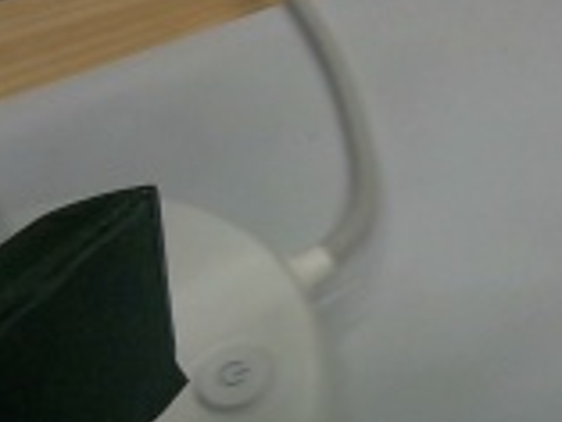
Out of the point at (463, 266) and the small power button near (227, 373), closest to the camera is the small power button near (227, 373).
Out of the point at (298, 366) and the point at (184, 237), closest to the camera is the point at (298, 366).
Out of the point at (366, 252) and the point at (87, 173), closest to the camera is the point at (366, 252).
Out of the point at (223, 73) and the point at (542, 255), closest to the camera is the point at (542, 255).
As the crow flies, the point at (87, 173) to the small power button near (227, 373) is 0.114 m.
